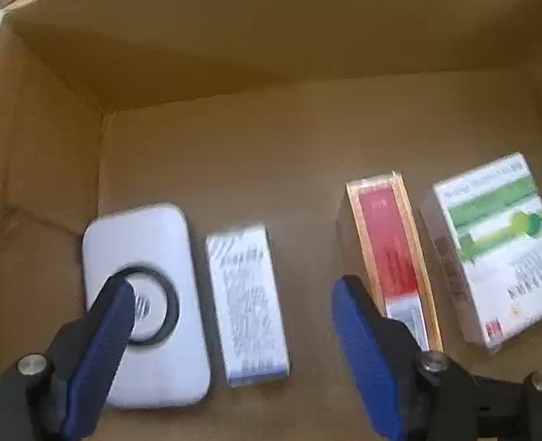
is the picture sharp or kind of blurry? a bit blurry
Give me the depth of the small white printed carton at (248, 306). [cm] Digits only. 17.7
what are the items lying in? they're lying on the bottom of a brown cardboard box.
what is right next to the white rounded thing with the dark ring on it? a narrow white box with print on it is just to its right.
